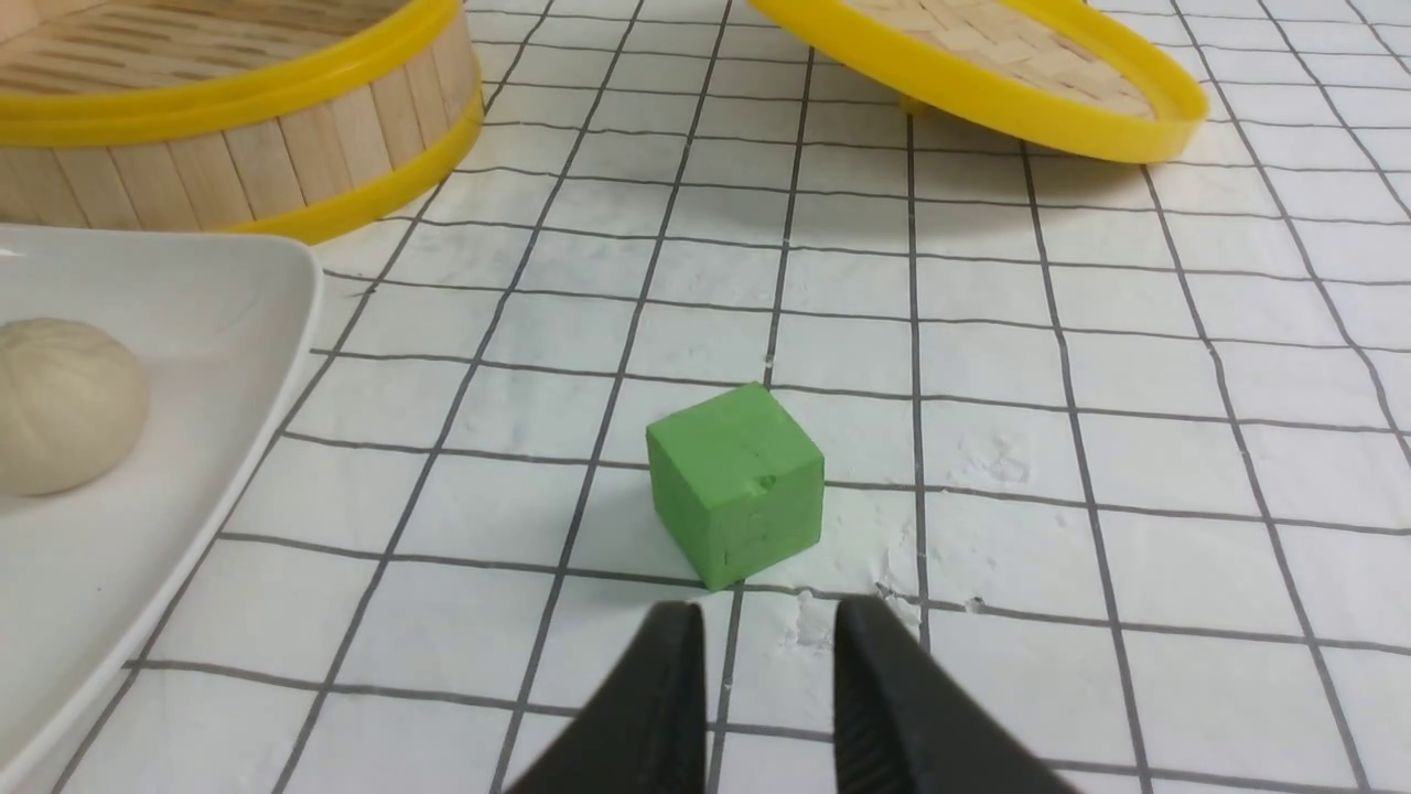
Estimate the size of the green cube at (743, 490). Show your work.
Physical size ≈ 4.9 cm
Edges: (700, 402), (778, 562)
Apparent size = √((778 - 700)² + (562 - 402)²) = 178 px
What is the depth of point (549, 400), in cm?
32.7
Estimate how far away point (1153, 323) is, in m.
0.358
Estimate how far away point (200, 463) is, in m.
0.296
